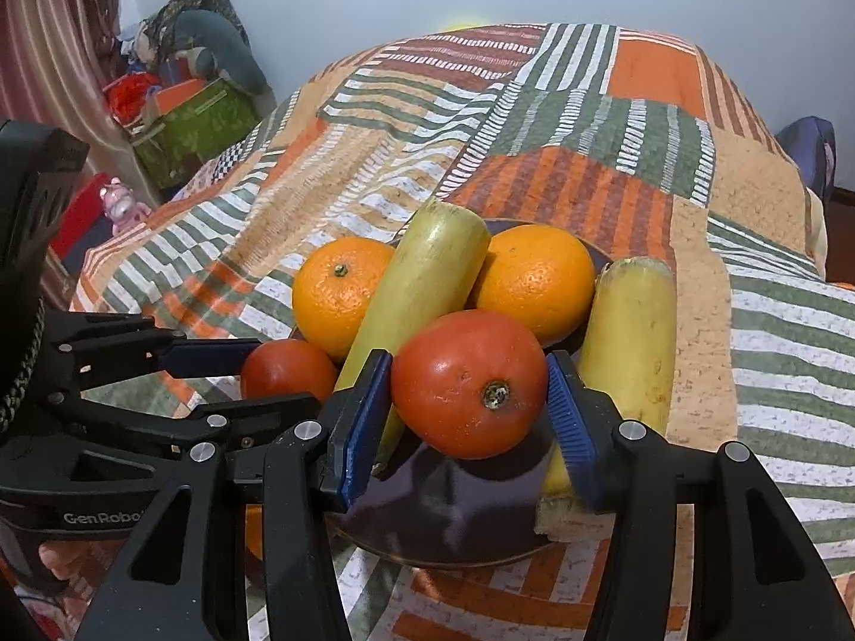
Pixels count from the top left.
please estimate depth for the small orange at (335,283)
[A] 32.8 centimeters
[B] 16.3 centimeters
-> B
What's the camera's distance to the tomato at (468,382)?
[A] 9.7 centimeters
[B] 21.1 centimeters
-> A
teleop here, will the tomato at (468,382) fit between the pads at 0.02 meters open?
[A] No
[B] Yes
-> A
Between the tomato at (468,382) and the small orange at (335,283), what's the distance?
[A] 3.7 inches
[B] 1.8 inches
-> A
